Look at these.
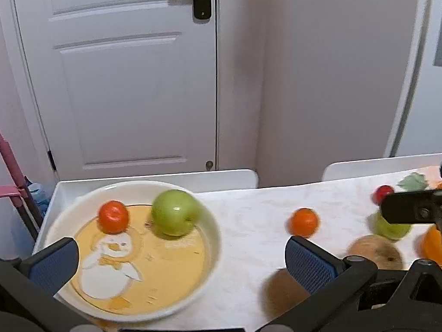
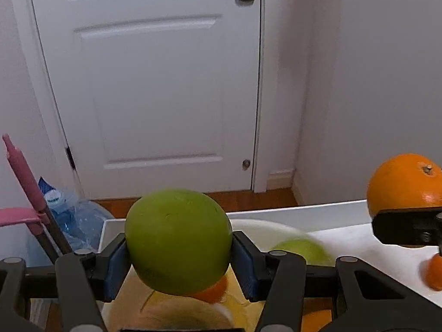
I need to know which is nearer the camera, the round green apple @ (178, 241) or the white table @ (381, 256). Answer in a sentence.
For the round green apple @ (178, 241) versus the white table @ (381, 256), closer to the camera is the round green apple.
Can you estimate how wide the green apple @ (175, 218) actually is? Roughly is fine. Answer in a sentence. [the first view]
The green apple @ (175, 218) has a width of 6 centimetres.
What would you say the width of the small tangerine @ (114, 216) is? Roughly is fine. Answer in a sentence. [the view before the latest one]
The small tangerine @ (114, 216) measures 4 centimetres across.
